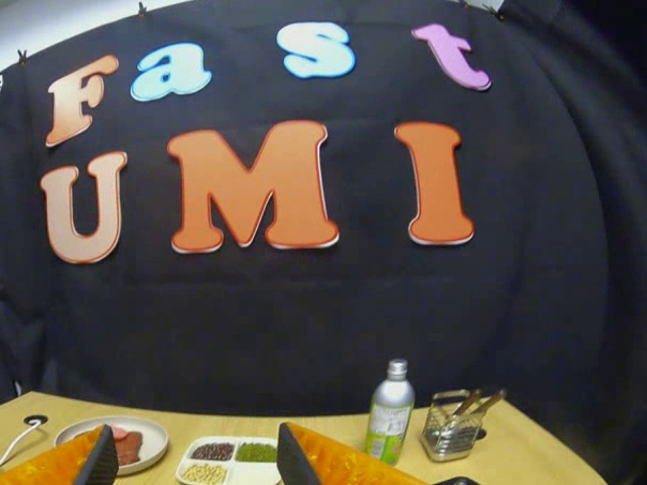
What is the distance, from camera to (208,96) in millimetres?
806

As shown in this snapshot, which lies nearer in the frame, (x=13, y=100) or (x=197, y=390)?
(x=197, y=390)

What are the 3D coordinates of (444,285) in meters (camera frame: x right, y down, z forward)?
(0.273, 0.095, 0.745)

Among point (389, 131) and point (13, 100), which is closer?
point (389, 131)

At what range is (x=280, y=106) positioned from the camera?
2.604 ft

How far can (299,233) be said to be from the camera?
749mm

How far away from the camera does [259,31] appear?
83.1 centimetres

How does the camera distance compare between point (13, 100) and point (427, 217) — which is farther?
point (13, 100)

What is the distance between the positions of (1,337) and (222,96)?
109.6cm

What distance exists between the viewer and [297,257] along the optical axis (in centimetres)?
75.1

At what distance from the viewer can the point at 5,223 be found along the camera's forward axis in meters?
0.812

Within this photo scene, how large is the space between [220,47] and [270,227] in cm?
62.2

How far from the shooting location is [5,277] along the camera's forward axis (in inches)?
30.85

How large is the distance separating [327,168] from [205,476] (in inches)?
27.79

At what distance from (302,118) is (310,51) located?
0.254m

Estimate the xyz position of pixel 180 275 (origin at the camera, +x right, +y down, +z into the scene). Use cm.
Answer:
(-32.7, 8.6, 75.8)

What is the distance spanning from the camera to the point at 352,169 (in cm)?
77.1

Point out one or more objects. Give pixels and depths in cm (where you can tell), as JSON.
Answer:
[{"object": "wire holder", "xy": [452, 425]}, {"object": "bottle", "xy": [389, 413], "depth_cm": 41.7}, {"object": "round dish", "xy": [150, 443], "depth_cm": 44.0}]
